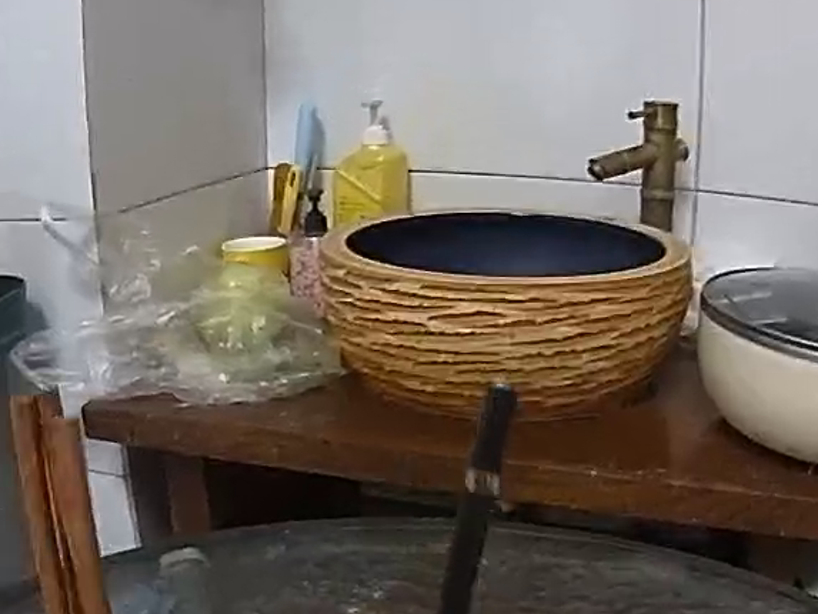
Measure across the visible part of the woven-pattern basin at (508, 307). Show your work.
True span ≈ 34.1 cm
Edge pixels: (324, 312), (680, 319)
Span in pixels = √((680 − 324)² + (319 − 312)²) = 356 px
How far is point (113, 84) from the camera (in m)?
0.843
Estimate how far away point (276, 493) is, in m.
0.998
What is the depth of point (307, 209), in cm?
112.3
